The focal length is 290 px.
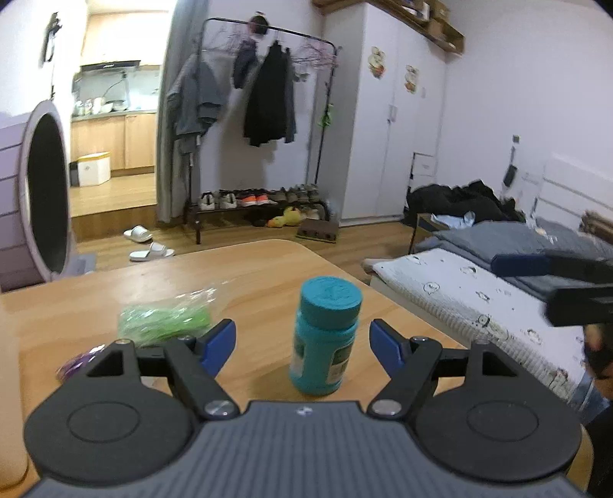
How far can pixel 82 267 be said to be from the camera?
1226 millimetres

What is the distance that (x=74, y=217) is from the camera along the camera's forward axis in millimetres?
1493

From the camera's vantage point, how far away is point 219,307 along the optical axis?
304 mm

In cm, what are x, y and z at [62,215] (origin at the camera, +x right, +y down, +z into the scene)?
(-130.8, -22.1, 111.8)

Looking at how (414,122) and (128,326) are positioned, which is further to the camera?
(414,122)

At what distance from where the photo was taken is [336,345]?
0.625 feet

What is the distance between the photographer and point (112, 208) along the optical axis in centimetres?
169.8

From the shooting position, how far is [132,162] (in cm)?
275.3

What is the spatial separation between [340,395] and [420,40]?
2770 millimetres

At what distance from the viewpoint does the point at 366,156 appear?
2035 millimetres

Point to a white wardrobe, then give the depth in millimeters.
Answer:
[398, 126], 2077 millimeters

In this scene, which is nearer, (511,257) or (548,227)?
(511,257)

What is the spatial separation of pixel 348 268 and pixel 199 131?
3.885ft

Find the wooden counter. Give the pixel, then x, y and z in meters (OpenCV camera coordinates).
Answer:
(249, 276), at (-0.072, 0.026, 0.373)

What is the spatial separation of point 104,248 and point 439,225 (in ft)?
6.29

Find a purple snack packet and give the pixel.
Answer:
(77, 362)

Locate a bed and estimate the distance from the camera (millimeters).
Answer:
(478, 299), 515 millimeters

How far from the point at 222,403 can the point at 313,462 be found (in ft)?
0.09

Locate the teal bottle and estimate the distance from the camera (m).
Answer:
(326, 337), 0.187 m

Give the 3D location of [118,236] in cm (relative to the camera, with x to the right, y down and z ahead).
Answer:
(-127.2, -13.8, 166.0)

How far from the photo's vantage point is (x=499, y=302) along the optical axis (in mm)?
510

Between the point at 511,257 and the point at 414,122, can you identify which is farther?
the point at 414,122

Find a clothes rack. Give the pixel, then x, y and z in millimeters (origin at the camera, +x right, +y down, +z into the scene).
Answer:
(289, 30), at (-103, -1610, 1557)
